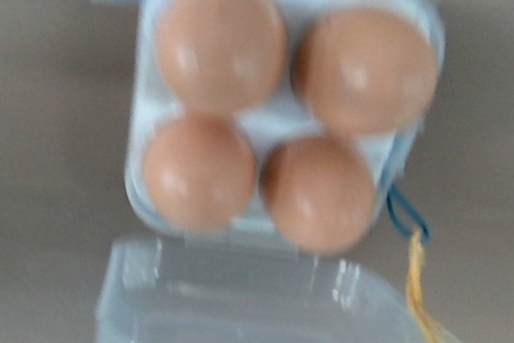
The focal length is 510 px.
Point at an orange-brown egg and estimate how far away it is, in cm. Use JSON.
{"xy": [220, 42], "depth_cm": 14.3}
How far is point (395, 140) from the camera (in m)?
0.196
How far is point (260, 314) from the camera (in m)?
0.235
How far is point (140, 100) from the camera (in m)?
0.179
